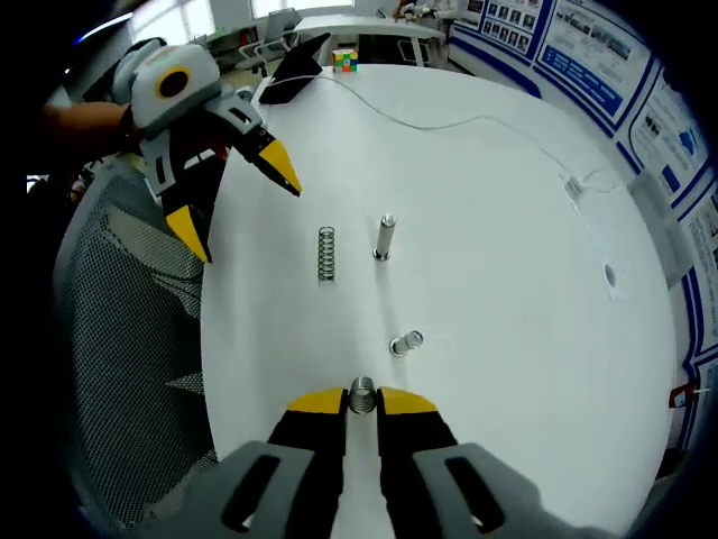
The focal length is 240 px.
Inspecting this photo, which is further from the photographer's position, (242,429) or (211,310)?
(211,310)

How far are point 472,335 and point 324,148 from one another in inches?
11.59

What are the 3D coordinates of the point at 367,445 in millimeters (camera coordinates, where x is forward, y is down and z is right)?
(165, 143, 3)

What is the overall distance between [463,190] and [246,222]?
0.879 feet

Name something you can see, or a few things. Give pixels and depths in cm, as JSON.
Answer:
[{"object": "held spring", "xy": [361, 395], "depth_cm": 11.3}]

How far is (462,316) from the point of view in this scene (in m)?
0.209

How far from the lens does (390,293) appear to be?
8.50 inches

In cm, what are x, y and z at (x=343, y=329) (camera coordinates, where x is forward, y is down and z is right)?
(20.2, 4.6, -1.7)

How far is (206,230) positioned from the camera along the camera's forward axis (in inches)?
9.59

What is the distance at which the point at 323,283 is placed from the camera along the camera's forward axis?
0.218m

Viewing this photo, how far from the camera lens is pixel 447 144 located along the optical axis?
1.005ft

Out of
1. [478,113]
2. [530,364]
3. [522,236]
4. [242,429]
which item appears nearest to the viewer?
[242,429]

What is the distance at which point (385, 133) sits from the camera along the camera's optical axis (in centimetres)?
30.9

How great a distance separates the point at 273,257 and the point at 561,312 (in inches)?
13.33

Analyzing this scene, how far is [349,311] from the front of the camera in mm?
209

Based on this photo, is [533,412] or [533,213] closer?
[533,412]

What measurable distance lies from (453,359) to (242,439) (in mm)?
209

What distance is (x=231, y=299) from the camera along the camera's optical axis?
209 millimetres
